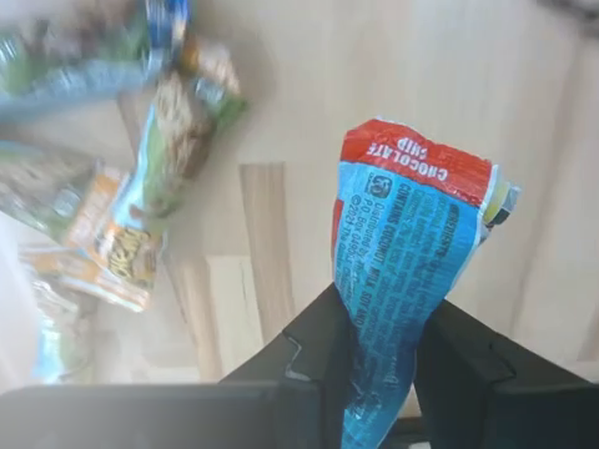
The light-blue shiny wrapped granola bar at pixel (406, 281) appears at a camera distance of 7.9 cm.
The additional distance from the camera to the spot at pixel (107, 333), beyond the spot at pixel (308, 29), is 7.9 cm.
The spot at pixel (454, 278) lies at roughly 7.8 cm from the camera.
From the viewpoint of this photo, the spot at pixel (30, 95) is 17.3 cm away.
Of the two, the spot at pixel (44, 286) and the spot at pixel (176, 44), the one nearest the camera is the spot at pixel (176, 44).
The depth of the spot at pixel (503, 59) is 17.9 cm.
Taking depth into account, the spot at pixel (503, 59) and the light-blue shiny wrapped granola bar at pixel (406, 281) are 15.2 cm apart.
